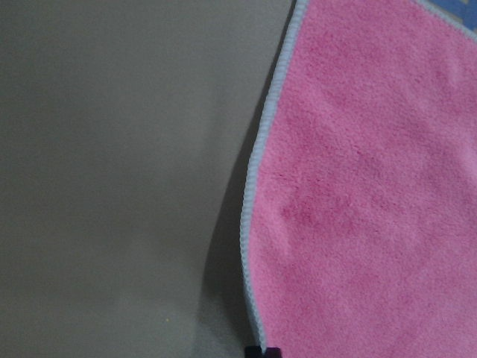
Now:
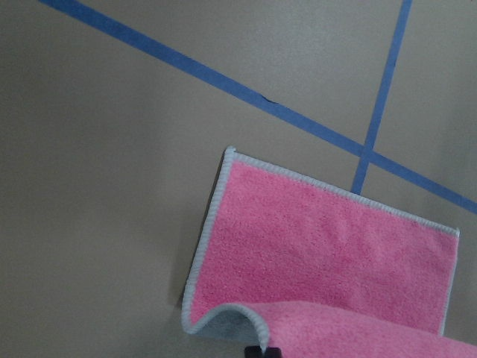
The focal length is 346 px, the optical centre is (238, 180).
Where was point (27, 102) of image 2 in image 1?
out of view
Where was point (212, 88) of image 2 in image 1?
out of view
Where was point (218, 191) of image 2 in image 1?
[289, 54]
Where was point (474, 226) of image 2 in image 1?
out of view
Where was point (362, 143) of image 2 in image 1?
[465, 1]
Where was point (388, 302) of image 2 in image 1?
out of view
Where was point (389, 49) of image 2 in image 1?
out of view
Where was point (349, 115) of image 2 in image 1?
out of view
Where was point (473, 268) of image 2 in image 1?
out of view
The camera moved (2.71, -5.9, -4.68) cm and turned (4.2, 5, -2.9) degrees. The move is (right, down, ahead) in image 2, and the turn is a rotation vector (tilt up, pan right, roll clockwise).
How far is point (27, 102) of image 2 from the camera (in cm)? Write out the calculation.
Same point in image 1: out of view, so can't triangulate
Estimated depth ≈ 19.6 cm
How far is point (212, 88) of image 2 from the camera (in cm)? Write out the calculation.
Same point in image 1: out of view, so can't triangulate
Estimated depth ≈ 23.6 cm
